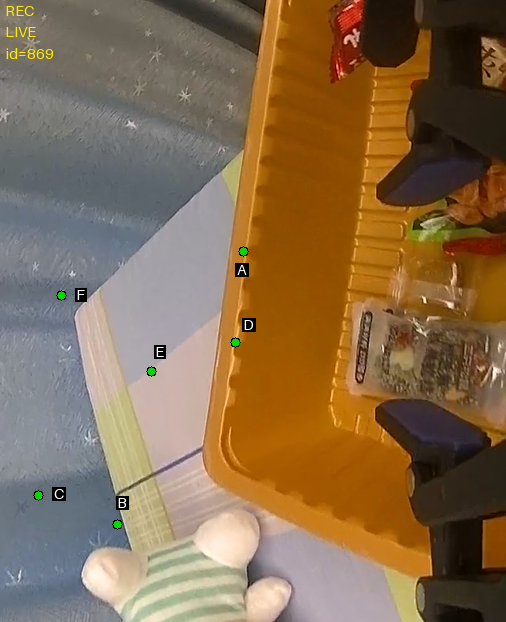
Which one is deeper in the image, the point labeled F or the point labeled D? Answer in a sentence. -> I think the point labeled F.
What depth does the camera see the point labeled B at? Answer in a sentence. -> I'd estimate 0.524 metres.
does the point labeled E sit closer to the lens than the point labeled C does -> Yes.
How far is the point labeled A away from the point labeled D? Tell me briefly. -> ~0.043 metres
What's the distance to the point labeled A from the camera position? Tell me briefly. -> Around 0.244 metres.
